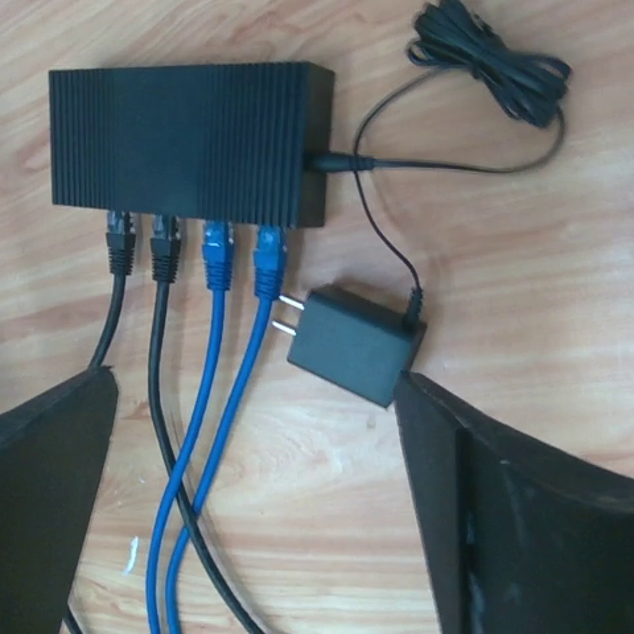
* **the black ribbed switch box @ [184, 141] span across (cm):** 6.3
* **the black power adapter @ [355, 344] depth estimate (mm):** 231
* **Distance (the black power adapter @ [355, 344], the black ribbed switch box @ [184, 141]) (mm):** 115
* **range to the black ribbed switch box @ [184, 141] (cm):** 24.8
